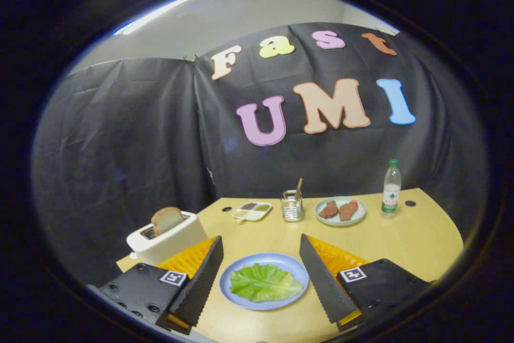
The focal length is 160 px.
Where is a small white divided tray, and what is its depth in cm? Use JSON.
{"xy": [252, 211], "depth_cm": 69.8}
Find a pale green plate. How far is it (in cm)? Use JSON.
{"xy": [335, 222], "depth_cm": 47.2}
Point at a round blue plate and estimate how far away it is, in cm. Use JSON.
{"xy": [265, 257], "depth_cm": 36.6}
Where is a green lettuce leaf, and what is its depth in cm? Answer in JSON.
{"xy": [263, 282], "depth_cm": 27.6}
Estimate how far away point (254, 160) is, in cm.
97.9
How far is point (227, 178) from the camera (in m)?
1.091
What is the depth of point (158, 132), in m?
0.781
